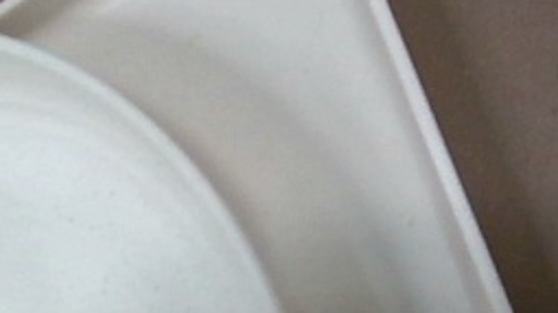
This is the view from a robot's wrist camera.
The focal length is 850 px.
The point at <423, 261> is 0.0 centimetres above the table.
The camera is 17.1 centimetres above the table.
